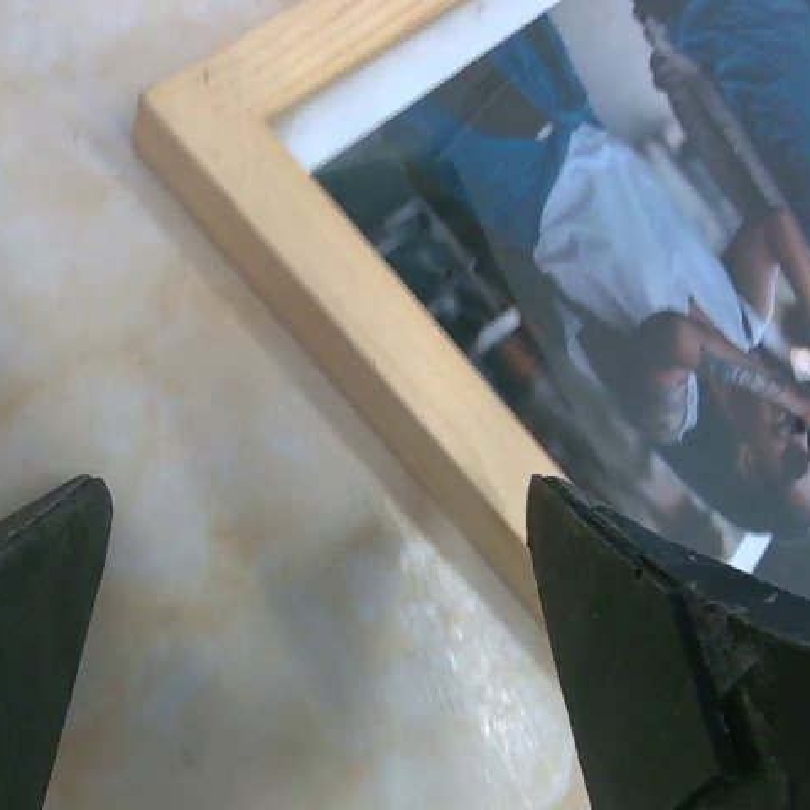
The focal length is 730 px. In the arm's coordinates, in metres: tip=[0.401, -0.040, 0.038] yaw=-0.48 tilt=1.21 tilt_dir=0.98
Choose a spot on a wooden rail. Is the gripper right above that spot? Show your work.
Wooden rail: pixel (350, 304)
Where the gripper would land: (289, 517)
Error right in the picture ≈ 0.007 m
Error up in the picture ≈ 0.044 m
Picture right, in the arm's axes = (cos(yaw), sin(yaw)) = (cos(-0.48), sin(-0.48)) = (0.887, -0.462)
Picture up, in the arm's axes = (-sin(yaw), cos(yaw)) = (0.462, 0.887)
Move = error right · picture right + error up · picture up = 0.007 · (0.887, -0.462) + 0.044 · (0.462, 0.887) = (0.027, 0.036) m
New position = tip + move = (0.401, -0.040) + (0.027, 0.036) = (0.428, -0.004) m
Length of the move = √(0.027² + 0.036²) = 0.045 m
Lined up (within 0.02 m)? 0.045 ≥ 0.02, so no
